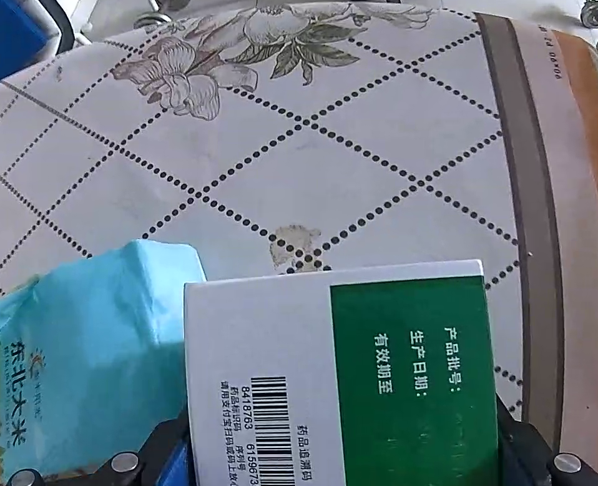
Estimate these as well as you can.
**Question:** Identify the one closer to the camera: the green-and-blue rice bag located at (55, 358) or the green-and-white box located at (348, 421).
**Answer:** I'd say the green-and-white box.

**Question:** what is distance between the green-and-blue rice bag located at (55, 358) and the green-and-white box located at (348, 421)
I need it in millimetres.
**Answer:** 146 mm or so.

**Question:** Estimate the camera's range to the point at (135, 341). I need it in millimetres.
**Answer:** About 137 mm from the camera.

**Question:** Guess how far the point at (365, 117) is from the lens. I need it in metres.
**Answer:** That's 0.189 m.

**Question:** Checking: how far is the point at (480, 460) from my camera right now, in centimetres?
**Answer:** Around 7.4 cm.

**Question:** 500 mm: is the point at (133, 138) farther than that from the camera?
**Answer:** No

